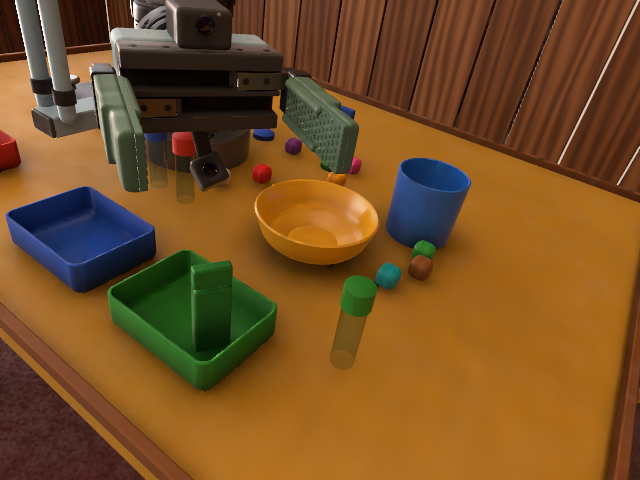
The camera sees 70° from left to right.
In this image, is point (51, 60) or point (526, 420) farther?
point (51, 60)

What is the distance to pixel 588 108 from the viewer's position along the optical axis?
4.480 ft

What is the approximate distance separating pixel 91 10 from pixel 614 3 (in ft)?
7.766

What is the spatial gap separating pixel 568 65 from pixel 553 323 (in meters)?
1.166

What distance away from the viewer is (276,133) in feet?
2.584

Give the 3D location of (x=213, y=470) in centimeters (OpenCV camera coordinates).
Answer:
(-7.2, 15.5, 30.7)

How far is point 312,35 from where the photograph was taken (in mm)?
1798

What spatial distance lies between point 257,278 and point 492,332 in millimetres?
244

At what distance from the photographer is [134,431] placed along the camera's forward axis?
308 millimetres

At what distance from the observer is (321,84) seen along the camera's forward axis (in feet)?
3.416

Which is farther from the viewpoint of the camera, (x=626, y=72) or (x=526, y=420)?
(x=626, y=72)

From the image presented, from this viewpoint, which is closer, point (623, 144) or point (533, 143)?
point (623, 144)

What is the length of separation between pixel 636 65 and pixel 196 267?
1.429 m

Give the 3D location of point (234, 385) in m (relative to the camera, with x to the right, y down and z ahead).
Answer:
(-0.068, 0.116, 0.363)

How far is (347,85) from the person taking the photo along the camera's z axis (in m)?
1.799

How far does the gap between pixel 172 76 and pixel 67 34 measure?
2.573 metres

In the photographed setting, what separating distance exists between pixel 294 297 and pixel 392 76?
4.651 feet

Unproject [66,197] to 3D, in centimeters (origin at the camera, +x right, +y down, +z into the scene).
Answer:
(-27.3, -4.6, 49.0)

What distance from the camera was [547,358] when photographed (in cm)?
43.9

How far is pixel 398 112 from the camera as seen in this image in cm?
96.1

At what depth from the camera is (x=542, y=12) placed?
133.4cm

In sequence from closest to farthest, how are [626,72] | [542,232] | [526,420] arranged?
[526,420] → [542,232] → [626,72]

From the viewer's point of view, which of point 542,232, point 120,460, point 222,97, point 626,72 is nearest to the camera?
point 222,97
